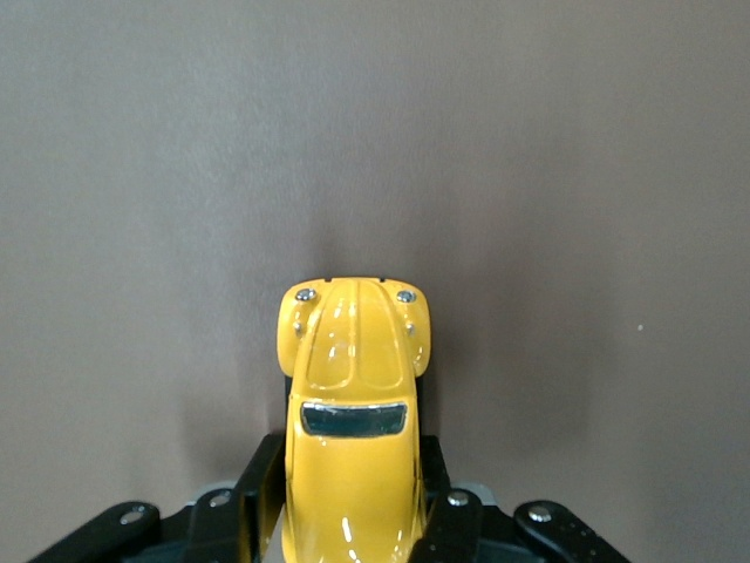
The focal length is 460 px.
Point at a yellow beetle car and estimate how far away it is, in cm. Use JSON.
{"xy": [353, 351], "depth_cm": 12.8}
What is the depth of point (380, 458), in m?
0.123
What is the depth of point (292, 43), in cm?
14.6
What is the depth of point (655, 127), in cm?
15.6
